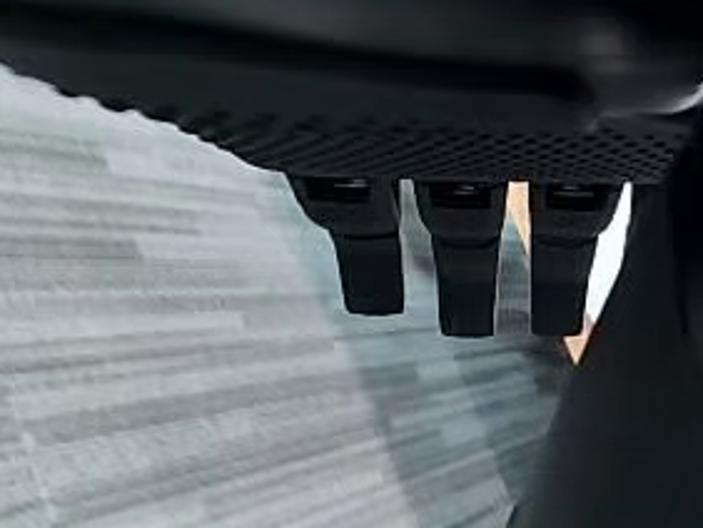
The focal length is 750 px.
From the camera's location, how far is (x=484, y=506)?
101.2 centimetres

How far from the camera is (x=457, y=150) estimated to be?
81 millimetres

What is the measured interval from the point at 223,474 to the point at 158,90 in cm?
77.0

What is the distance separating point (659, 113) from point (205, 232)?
880 mm

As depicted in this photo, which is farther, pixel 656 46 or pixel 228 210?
pixel 228 210

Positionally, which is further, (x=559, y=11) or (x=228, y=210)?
(x=228, y=210)

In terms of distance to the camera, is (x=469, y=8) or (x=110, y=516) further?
(x=110, y=516)

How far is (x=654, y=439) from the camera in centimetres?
6.5

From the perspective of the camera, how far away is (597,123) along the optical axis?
2.56 inches

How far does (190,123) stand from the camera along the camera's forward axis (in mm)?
79

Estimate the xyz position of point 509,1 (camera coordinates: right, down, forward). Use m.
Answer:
(0.012, -0.019, 0.055)

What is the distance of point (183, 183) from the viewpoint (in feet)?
3.073

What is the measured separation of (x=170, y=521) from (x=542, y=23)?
0.757m

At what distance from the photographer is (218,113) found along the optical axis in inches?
2.91

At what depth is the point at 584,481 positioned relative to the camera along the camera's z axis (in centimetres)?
7.2

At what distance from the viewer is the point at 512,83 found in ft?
0.202

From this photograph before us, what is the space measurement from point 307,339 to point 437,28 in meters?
0.897

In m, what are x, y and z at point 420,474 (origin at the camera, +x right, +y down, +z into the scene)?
(0.087, 0.271, 0.962)

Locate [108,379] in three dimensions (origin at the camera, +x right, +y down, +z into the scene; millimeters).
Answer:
(-219, 111, 772)

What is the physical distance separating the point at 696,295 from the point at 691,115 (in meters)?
0.016
